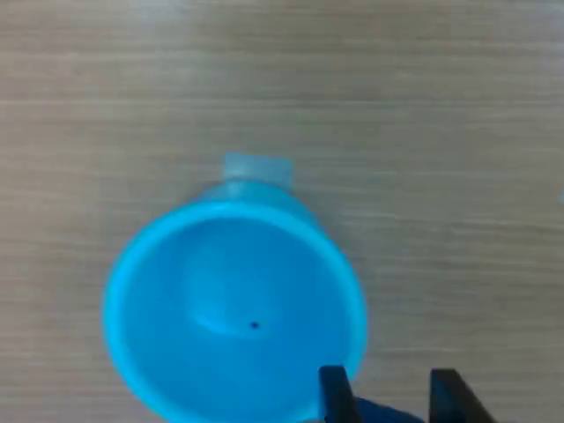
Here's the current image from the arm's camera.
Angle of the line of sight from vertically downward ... 16°
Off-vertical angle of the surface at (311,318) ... 15°
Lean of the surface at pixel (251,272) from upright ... 88°
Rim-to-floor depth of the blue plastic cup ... 69 millimetres
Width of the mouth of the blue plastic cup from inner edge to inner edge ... 90 millimetres
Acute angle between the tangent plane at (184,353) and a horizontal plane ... 88°
